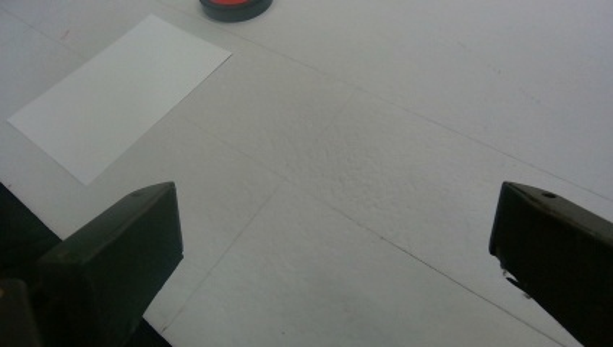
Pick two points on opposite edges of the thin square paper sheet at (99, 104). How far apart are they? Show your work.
Real size ≈ 14.7 cm
Endpoints: (47, 152), (183, 30)
Size in the image = √((183 - 47)² + (152 - 30)²) = 183 px
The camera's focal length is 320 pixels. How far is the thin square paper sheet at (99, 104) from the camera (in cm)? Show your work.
Distance from the camera = focal length · real size / size in the image = 320 · 14.7 / 183 = 25.7 cm
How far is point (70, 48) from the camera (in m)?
0.279
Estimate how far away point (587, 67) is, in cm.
23.2
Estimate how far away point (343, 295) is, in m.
0.165
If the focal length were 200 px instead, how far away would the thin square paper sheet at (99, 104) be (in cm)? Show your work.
Distance from the camera = focal length · real size / size in the image = 200 · 14.7 / 183 = 16.1 cm
